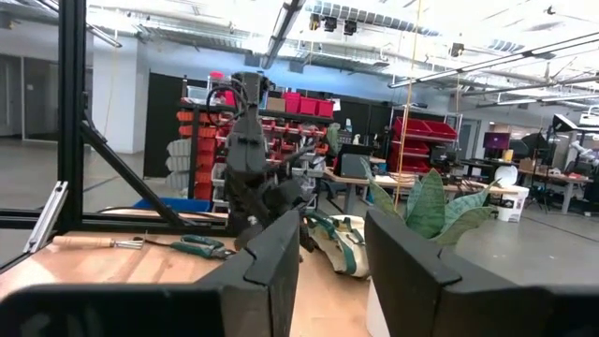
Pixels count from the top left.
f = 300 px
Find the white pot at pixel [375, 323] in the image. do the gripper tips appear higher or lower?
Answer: higher
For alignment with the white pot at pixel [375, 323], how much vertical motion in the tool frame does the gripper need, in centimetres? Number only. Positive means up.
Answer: -28.3
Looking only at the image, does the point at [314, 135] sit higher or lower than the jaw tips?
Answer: higher
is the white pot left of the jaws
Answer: no
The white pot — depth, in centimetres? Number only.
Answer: 41.0
